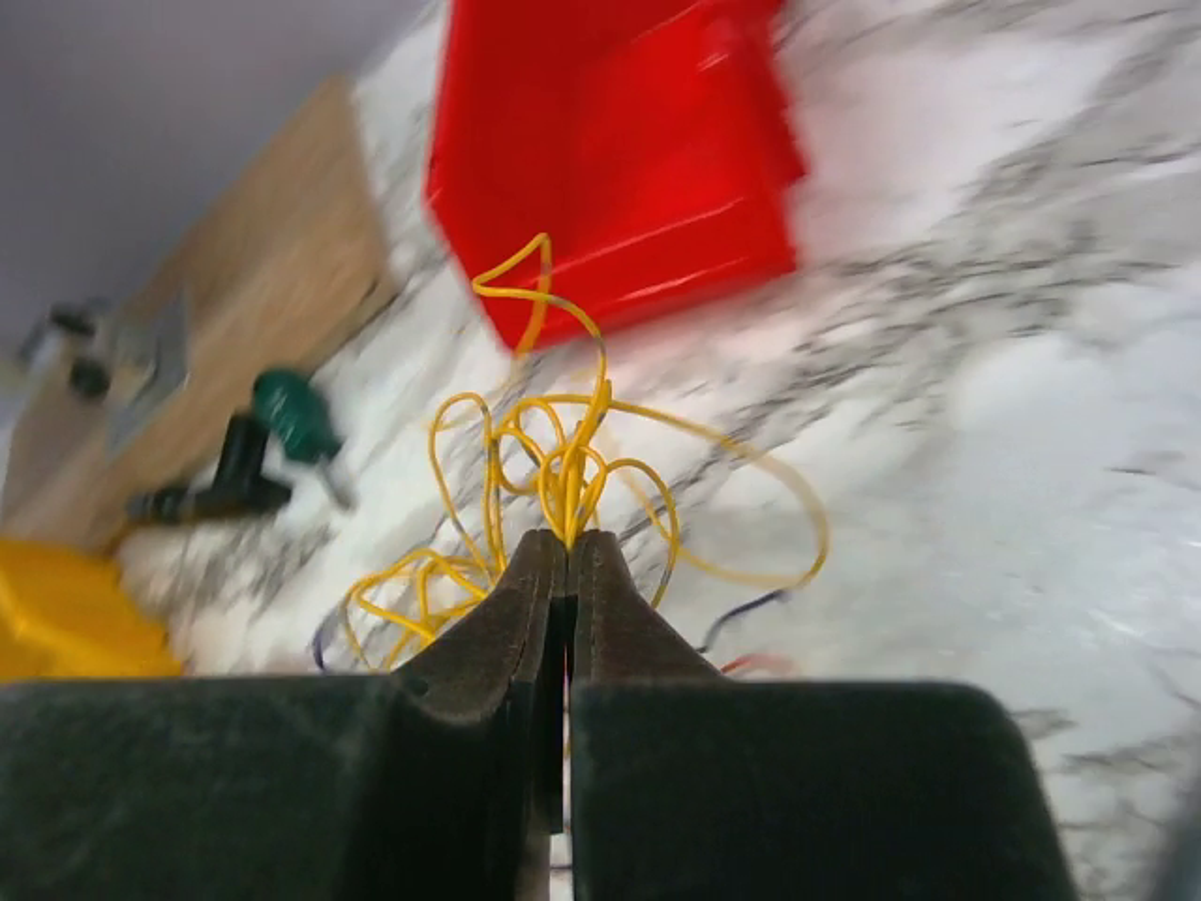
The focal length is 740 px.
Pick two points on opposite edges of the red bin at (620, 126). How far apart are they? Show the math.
True size ≈ 13.4 cm
Edge pixels: (430, 165), (804, 165)
Apparent size = 804 − 430 = 374 px
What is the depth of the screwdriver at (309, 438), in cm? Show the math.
True size ≈ 2.9 cm
Edge pixels: (285, 456), (331, 423)
Apparent size = √((331 − 285)² + (456 − 423)²) = 57 px
Depth = focal length × true size / apparent size = 740 × 2.9 / 57 = 37.6 cm
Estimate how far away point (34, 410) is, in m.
0.626
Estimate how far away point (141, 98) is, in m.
0.500
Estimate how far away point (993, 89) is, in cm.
24.1
